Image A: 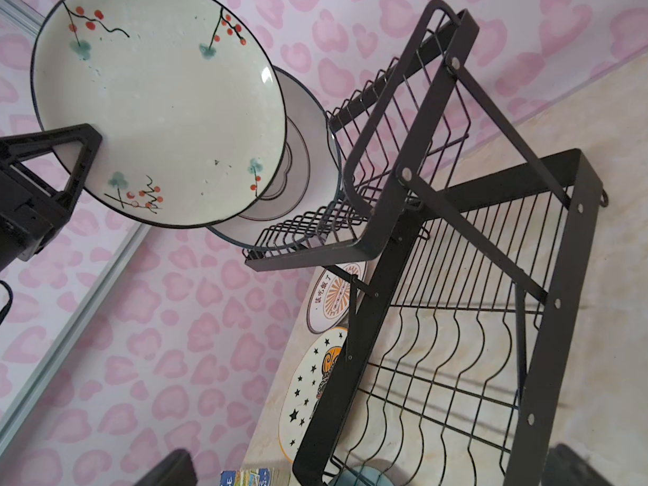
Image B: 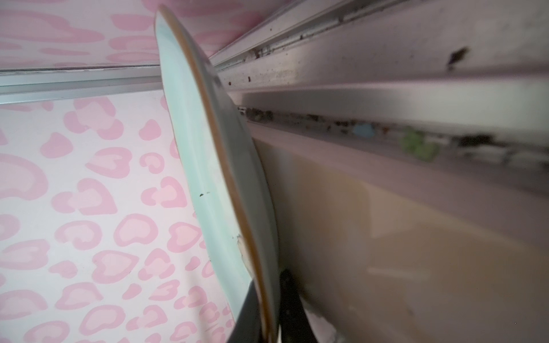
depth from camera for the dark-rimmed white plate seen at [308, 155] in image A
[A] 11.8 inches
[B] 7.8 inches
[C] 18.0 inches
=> [C] 18.0 inches
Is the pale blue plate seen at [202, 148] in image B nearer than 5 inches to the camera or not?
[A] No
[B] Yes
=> [A] No
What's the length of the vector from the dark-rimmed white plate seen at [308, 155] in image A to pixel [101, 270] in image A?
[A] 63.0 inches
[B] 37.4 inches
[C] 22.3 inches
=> [C] 22.3 inches
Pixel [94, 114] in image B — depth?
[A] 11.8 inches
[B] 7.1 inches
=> [A] 11.8 inches
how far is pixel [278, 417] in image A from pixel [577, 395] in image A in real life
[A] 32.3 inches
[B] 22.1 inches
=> [B] 22.1 inches
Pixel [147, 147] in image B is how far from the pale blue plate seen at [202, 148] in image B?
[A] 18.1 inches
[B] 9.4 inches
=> [B] 9.4 inches
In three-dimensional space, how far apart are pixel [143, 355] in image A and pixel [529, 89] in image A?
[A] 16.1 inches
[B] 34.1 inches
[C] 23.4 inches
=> [B] 34.1 inches
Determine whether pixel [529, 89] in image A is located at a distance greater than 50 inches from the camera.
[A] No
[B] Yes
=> [A] No
